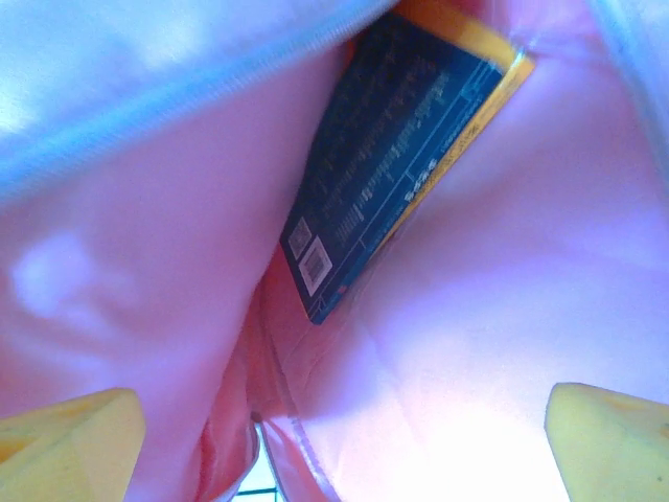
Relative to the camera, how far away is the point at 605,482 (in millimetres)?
82

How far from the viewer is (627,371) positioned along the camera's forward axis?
0.165 m

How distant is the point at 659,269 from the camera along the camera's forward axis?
0.533 feet

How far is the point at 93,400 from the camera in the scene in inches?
3.30

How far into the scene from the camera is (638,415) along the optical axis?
0.074m

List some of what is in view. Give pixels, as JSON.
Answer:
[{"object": "dark blue book", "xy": [397, 178]}]

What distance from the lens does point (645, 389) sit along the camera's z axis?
160 millimetres

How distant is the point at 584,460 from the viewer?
0.284 feet
